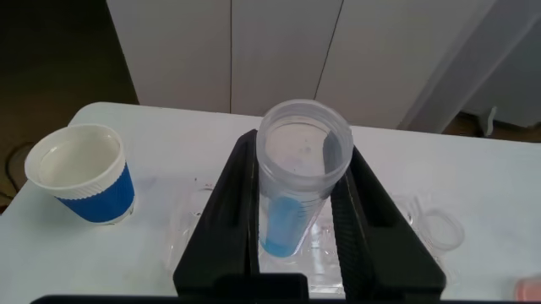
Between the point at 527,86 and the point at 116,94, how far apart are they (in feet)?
7.125

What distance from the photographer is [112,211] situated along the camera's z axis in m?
0.278

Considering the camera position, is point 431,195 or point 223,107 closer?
point 431,195

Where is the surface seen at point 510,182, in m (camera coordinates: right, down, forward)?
(0.348, 0.046, 0.385)

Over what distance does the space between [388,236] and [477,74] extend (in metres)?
1.222

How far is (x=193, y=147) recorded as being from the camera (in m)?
0.374

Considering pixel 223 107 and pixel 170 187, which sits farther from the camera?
pixel 223 107

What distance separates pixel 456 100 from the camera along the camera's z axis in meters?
1.091

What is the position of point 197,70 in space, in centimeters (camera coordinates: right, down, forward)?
(-27.7, -32.7, 110.9)

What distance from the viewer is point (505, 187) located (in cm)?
37.9

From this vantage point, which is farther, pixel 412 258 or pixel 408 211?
pixel 408 211

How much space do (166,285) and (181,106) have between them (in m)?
1.051

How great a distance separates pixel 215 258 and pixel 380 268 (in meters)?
0.041

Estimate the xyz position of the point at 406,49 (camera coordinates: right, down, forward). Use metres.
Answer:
(0.452, -0.326, 0.871)

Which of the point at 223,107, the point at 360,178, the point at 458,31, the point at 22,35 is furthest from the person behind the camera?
the point at 22,35

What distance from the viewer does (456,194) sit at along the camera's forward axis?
363 millimetres

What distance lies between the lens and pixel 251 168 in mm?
99

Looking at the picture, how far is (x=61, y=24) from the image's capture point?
1.943 m

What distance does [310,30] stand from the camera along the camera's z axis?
3.337 feet

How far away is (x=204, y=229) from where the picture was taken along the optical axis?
0.076m

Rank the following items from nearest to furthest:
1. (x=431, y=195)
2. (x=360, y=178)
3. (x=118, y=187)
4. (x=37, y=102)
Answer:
(x=360, y=178), (x=118, y=187), (x=431, y=195), (x=37, y=102)

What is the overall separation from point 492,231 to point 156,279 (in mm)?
392

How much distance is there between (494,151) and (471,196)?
0.385 feet
